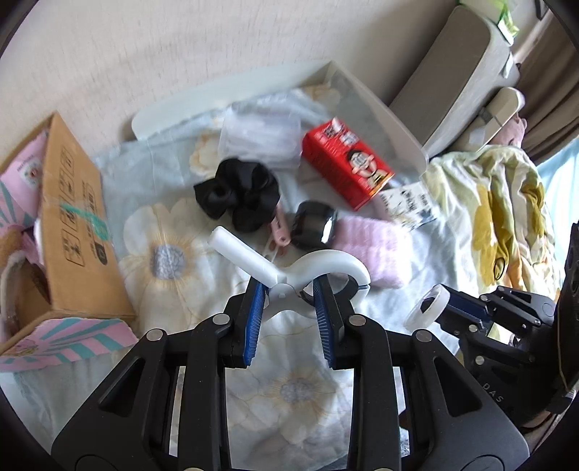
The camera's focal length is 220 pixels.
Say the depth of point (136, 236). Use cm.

Looking through the camera, point (136, 236) is about 18.3 centimetres away.

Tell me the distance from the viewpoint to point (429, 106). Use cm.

The z-distance from the camera to point (429, 106) is 34.3 centimetres.

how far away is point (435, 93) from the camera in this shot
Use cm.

From the lens, point (435, 93) is about 31.7 centimetres away.

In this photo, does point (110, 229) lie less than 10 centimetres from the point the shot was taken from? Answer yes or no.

No.

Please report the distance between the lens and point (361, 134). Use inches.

The depth of point (361, 134) is 10.4 inches.

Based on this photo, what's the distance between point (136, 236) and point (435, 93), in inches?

Measured point to point, point (136, 236) and point (435, 93) are 21.2 inches apart.

